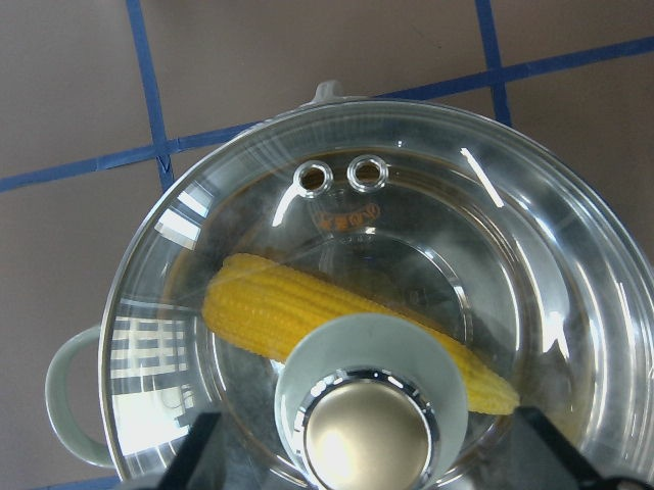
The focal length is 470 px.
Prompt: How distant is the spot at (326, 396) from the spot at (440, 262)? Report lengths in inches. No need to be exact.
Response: 6

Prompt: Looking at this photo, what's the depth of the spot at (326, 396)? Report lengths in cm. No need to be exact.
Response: 15

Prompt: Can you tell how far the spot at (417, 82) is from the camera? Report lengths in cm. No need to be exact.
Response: 33

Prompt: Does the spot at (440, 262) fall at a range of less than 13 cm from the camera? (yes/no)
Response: no

